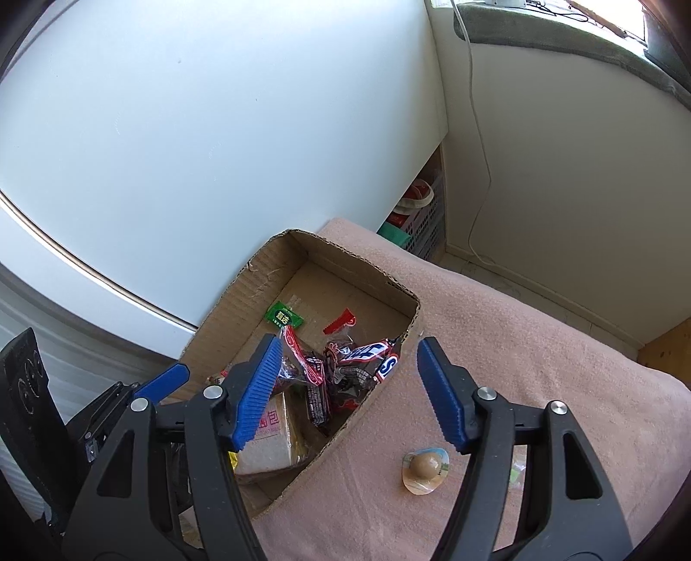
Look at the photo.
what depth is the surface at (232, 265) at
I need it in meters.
About 0.264 m.
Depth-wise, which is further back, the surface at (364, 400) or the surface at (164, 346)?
The surface at (164, 346).
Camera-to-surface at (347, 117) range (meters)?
About 0.298 m.
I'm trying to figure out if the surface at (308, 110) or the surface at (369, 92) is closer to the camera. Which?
The surface at (308, 110).
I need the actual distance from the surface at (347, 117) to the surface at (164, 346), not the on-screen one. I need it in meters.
About 0.340 m.
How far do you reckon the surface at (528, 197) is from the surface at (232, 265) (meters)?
About 0.607 m.
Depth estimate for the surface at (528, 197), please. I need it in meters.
About 0.491 m.
